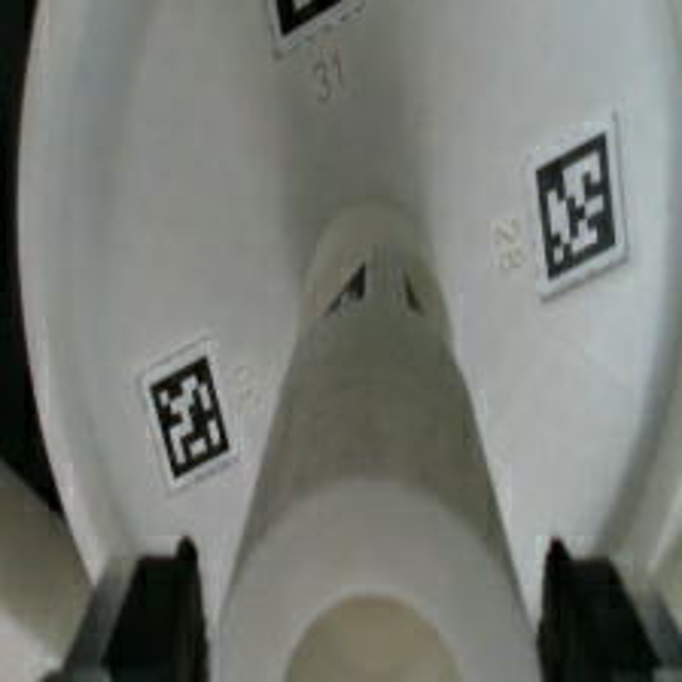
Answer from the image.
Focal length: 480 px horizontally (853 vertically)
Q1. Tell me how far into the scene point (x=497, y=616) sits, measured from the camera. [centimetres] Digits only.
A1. 6.1

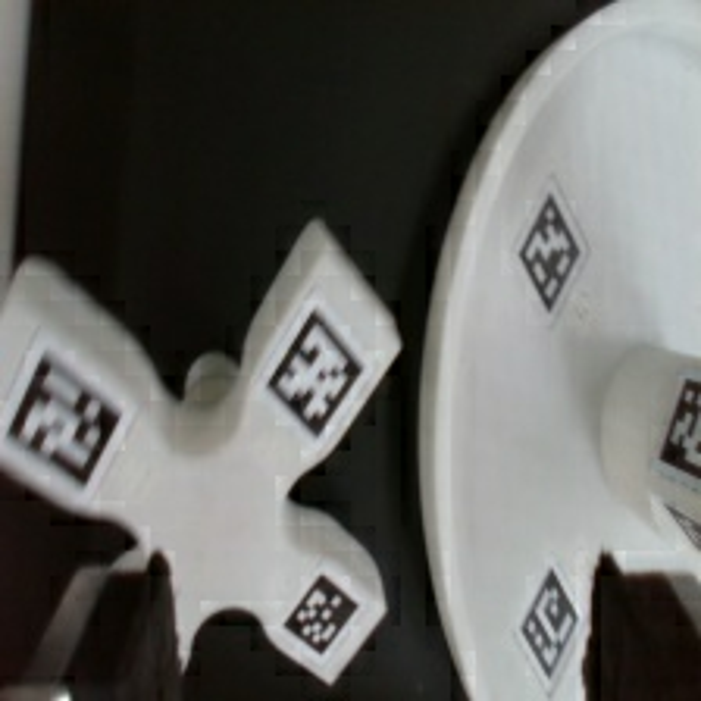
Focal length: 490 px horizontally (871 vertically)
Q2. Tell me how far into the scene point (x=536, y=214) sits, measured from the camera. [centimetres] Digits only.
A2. 20.3

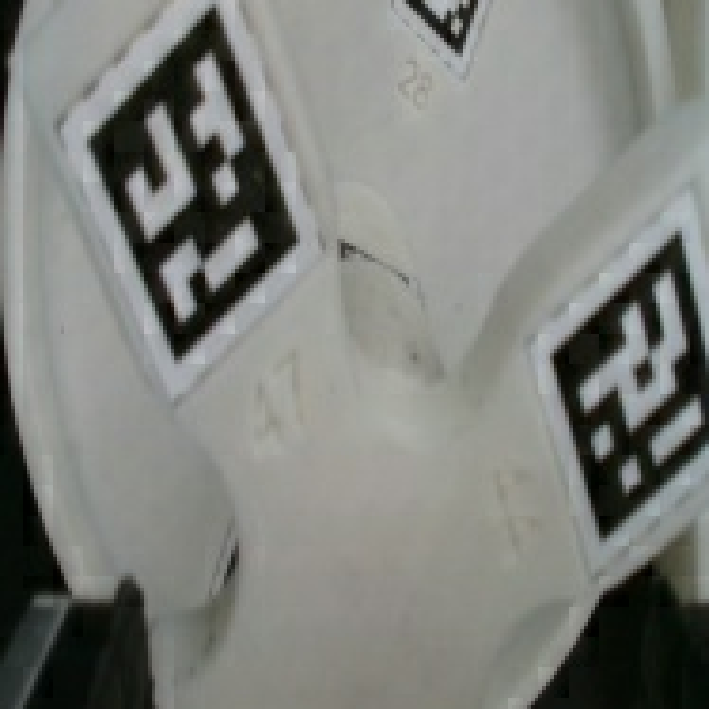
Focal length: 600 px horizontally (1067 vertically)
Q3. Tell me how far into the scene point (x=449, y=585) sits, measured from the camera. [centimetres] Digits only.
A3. 9.2

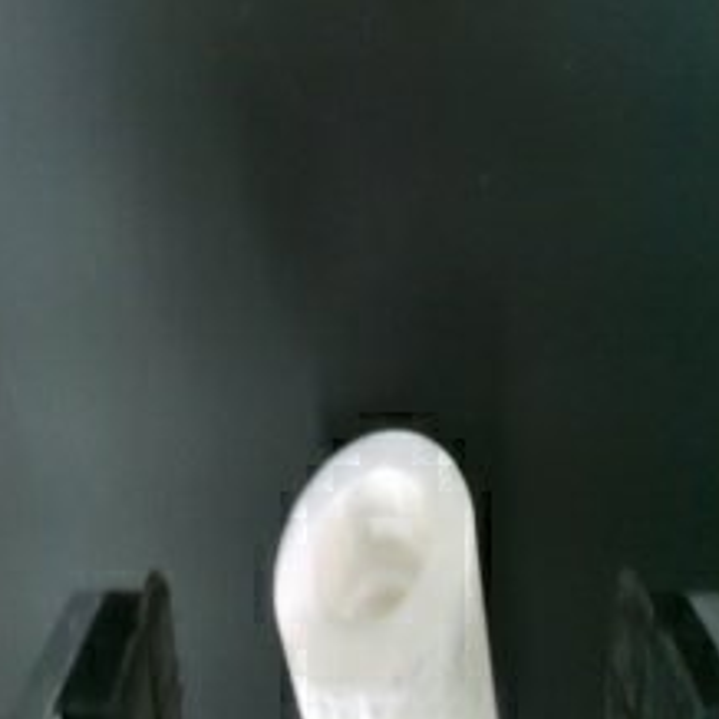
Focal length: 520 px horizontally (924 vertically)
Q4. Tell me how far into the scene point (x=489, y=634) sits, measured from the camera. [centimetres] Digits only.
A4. 15.1

